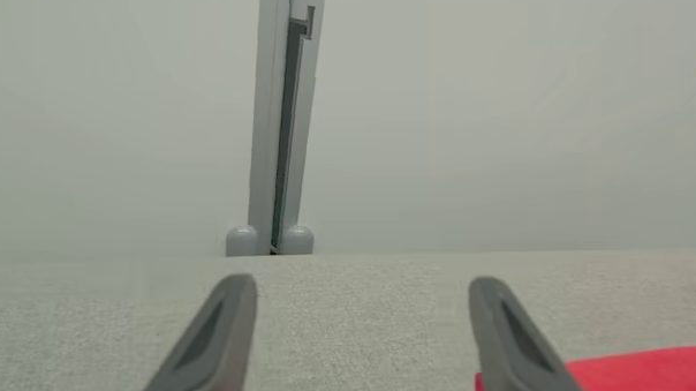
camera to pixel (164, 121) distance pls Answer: About 65.2cm.
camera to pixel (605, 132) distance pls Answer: About 78.7cm.
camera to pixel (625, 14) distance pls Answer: About 71.9cm.
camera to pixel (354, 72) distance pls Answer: About 68.0cm.
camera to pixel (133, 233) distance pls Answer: About 69.7cm.
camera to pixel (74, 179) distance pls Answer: About 65.4cm.
